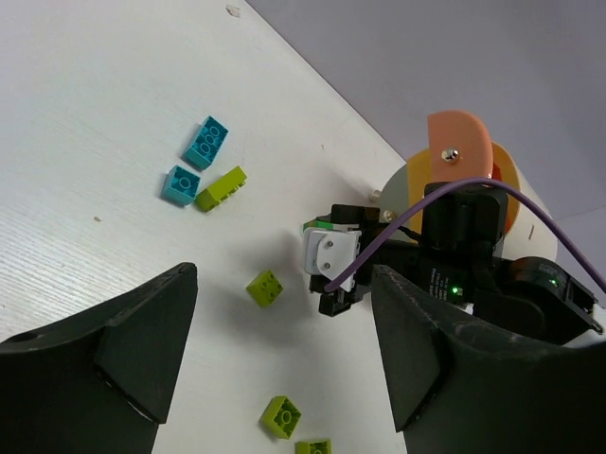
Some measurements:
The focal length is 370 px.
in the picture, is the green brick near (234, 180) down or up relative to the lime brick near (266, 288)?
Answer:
up
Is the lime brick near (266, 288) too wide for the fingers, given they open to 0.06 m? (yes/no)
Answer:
No
